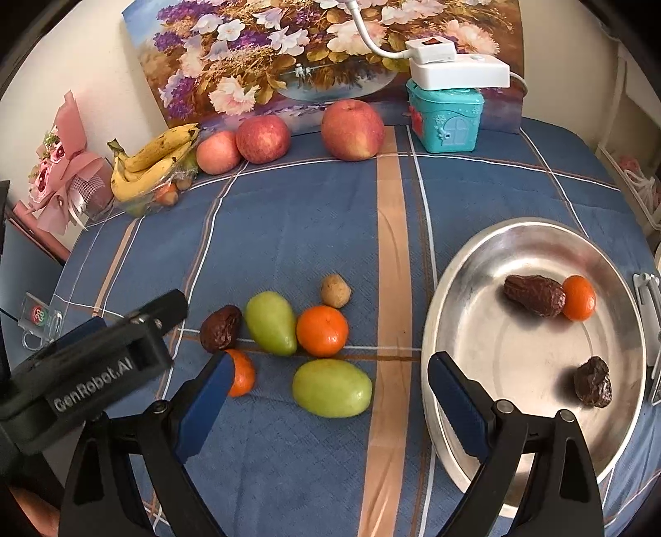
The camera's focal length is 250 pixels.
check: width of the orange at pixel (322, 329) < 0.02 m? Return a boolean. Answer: False
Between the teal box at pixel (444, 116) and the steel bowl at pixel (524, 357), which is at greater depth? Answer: It would be the teal box.
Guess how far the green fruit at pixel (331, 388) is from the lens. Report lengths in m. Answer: Around 0.142 m.
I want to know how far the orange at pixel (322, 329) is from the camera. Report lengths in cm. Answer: 16.6 cm from the camera.
